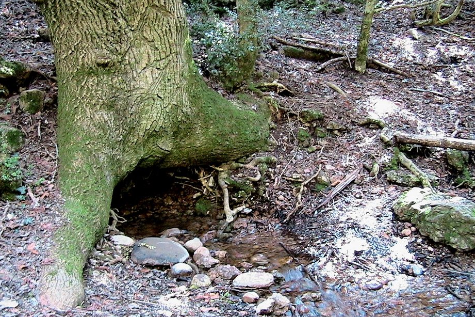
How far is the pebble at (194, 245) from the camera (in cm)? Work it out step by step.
Opposite edges: (186, 248), (199, 239)
Physical span ≈ 17.9 cm
Span in the image = sqrt((199 - 186)^2 + (248 - 239)^2) = 16 px
Focal length ≈ 390 px
Distance = focal length * physical span / span in the image = 390 * 17.9 / 16 = 436.3 cm
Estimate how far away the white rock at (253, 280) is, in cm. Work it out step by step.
Opposite edges: (233, 280), (274, 280)
Physical span ≈ 37.3 cm
Span in the image = 274 - 233 = 41 px
Distance = focal length * physical span / span in the image = 390 * 37.3 / 41 = 354.8 cm
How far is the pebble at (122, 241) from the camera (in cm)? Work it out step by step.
Opposite edges: (110, 238), (135, 242)
Physical span ≈ 24.9 cm
Span in the image = sqrt((135 - 110)^2 + (242 - 238)^2) = 25 px
Distance = focal length * physical span / span in the image = 390 * 24.9 / 25 = 388.4 cm
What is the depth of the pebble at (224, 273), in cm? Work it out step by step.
Opposite edges: (210, 280), (236, 267)
Physical span ≈ 27.4 cm
Span in the image = sqrt((236 - 210)^2 + (280 - 267)^2) = 29 px
Distance = focal length * physical span / span in the image = 390 * 27.4 / 29 = 368.5 cm
